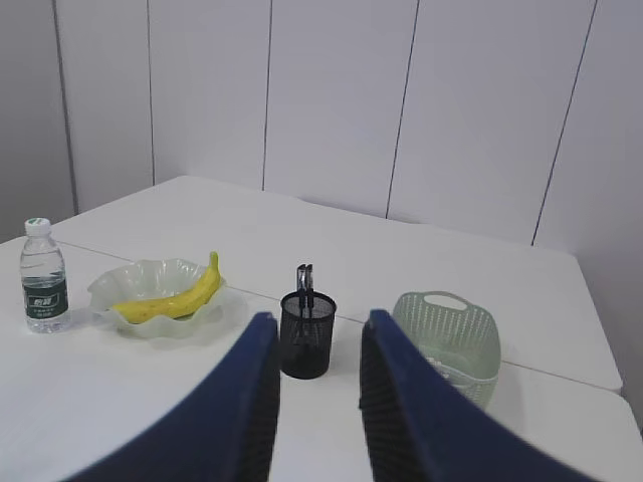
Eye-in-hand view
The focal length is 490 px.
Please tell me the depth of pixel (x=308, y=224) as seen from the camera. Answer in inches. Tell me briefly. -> Measured from the camera, pixel (x=308, y=224) is 52.3 in away.
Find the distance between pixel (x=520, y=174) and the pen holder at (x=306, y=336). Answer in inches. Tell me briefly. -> The actual distance between pixel (x=520, y=174) and the pen holder at (x=306, y=336) is close to 32.1 in.
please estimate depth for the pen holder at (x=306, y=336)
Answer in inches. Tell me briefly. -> In this image, the depth of the pen holder at (x=306, y=336) is roughly 27.7 in.
